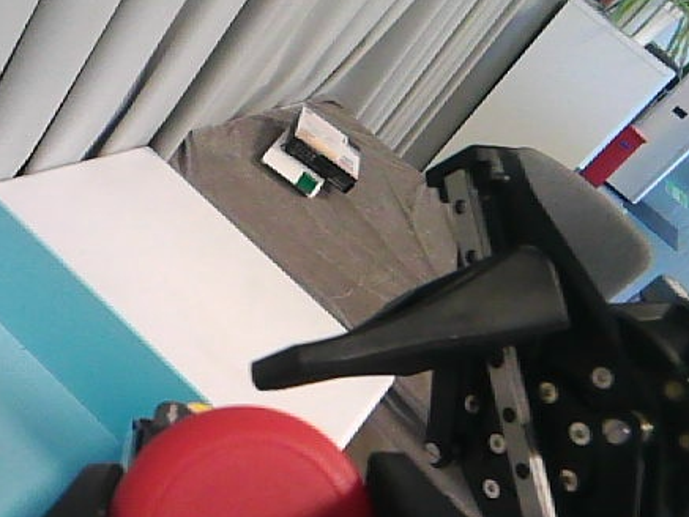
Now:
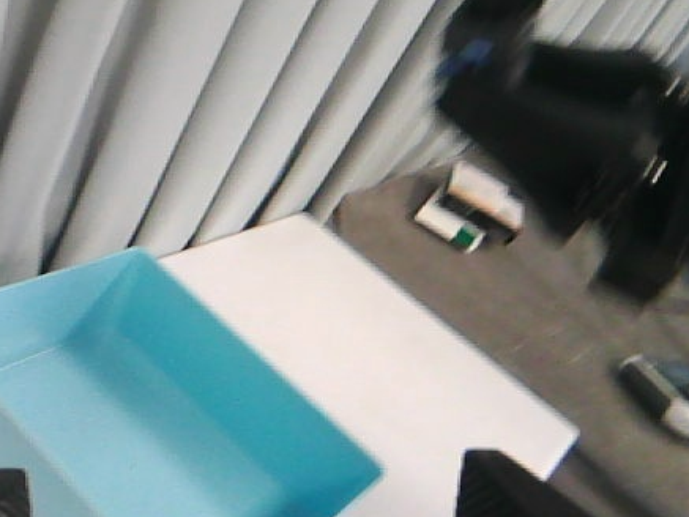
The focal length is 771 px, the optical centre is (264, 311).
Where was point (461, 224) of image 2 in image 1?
[303, 169]
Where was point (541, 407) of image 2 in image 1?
hidden
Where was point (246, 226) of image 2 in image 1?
[86, 156]
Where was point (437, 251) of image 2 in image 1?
[279, 195]
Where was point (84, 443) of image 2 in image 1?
out of view
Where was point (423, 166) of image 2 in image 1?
[271, 108]
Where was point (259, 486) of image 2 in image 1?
[83, 429]
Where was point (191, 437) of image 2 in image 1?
[16, 377]
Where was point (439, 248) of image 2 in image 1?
[281, 192]
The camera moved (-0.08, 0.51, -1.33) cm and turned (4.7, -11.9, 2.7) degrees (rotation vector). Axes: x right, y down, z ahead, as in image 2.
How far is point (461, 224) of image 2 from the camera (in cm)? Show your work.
Match in image 1: (303, 169)
Lens distortion: small
With the camera's turn undone = (303, 169) rotated by (-4.7, 11.9, -2.7) degrees = (461, 225)
Disparity in y = 225 − 224 = 1 px, too small to triangulate
Estimated depth ≈ 136.3 cm
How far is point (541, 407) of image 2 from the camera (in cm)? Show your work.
Match in image 1: hidden, so can't triangulate
Estimated depth ≈ 103.9 cm
